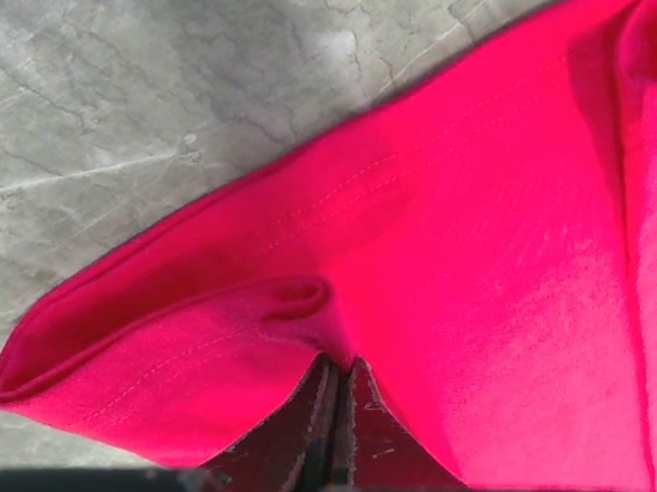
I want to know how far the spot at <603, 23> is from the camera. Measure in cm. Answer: 14.8 cm
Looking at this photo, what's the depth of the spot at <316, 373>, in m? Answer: 0.127 m
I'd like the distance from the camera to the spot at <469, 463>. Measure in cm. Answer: 28.4 cm
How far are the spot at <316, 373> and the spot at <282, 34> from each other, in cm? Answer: 7.3 cm
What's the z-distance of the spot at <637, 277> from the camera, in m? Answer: 0.212 m
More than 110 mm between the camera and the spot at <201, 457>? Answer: yes
